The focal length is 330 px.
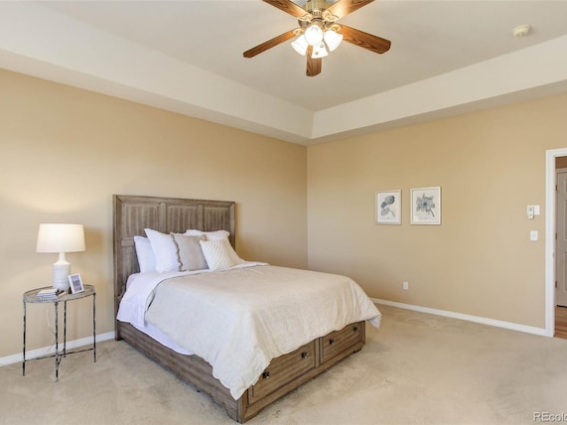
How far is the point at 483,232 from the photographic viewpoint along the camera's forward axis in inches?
161

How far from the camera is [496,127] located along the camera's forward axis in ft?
13.1

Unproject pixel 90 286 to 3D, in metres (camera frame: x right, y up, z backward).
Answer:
(-1.79, -0.69, -3.01)

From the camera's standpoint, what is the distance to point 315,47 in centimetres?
254

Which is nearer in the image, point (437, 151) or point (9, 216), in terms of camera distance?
point (9, 216)

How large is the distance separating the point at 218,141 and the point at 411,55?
8.64ft

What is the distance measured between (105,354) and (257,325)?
189cm

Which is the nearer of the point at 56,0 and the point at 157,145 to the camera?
the point at 56,0

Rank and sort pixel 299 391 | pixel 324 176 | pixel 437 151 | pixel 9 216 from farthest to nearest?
1. pixel 324 176
2. pixel 437 151
3. pixel 9 216
4. pixel 299 391

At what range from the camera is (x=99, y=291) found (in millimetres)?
3488

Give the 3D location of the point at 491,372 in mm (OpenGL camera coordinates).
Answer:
(1737, -1343, -2757)

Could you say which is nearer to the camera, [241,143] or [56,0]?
[56,0]

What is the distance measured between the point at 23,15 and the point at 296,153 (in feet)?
13.1

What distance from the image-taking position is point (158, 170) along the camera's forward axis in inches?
156

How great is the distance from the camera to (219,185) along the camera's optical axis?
464 cm

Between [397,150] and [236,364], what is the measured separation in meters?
3.93

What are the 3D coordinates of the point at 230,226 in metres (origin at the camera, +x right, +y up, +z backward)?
(-0.75, -0.21, -4.67)

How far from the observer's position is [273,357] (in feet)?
7.32

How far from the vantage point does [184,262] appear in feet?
11.2

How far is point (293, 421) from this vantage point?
2118 mm

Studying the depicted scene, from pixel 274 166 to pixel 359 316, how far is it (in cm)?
307

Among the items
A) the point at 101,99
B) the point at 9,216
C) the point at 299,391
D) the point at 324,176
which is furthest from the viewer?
the point at 324,176

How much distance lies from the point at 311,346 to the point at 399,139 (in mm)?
3430
